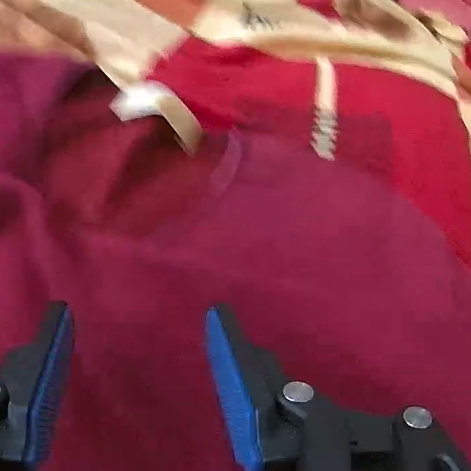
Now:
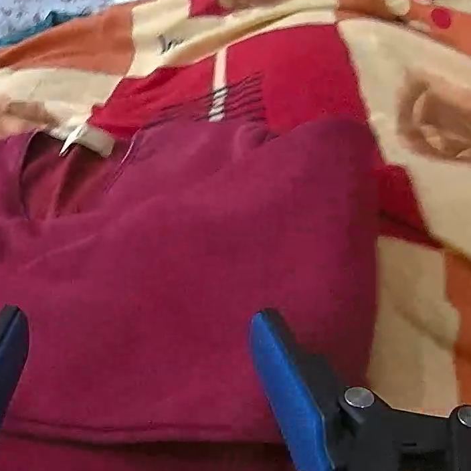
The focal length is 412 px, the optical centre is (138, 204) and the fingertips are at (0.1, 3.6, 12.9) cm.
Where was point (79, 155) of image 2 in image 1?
[153, 135]
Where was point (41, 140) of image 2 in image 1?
[88, 81]
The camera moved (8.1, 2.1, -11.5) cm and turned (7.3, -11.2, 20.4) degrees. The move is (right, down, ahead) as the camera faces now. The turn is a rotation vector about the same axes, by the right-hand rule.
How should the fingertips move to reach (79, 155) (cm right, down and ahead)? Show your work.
Same point in image 1: (153, 135)
Lens distortion: small
Without the rotation = (153, 135) rotated by (-7.3, 11.2, -20.4) degrees = (217, 171)
Parallax in x = 217 − 79 = 138 px
Pixels from centre = 217 − 138 = 79 px
Depth = (focal length × move right − pixels from centre × move ahead) ÷ parallax = (412 × 8.1 − 79 × (-11.5)) ÷ 138 = (3337.2 − (-908.5)) ÷ 138 = 4245.7 ÷ 138 = 30.8 cm
Right of the camera = (x − centre x) × depth ÷ focal length = (79 − 138) × 30.8 ÷ 412 = -4.4 cm
Down from the camera = (y − centre y) × depth ÷ focal length = (155 − 204) × 30.8 ÷ 412 = -3.7 cm
Offset = (right, down, depth) − fingertips = (-4.4, -3.7, 30.8) − (0.1, 3.6, 12.9) = (-4.5, -7.3, 17.9) cm
Is that point where the fingertips would close? no
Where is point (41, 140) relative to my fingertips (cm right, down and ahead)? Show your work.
Same point in image 1: (88, 81)
Lens distortion: small
Without the rotation = (88, 81) rotated by (-7.3, 11.2, -20.4) degrees = (138, 147)
Parallax in x = 138 − 41 = 97 px
Pixels from centre = 138 − 138 = 0 px
Depth = (focal length × move right − pixels from centre × move ahead) ÷ parallax = (412 × 8.1 − 0 × (-11.5)) ÷ 97 = (3337.2 − 0) ÷ 97 = 3337.2 ÷ 97 = 34.4 cm
Right of the camera ≈ -8.3 cm
Down from the camera ≈ -5.5 cm
Offset = (right, down, depth) − fingertips = (-8.3, -5.5, 34.4) − (0.1, 3.6, 12.9) = (-8.4, -9.1, 21.5) cm
Is that point where the fingertips would close? no
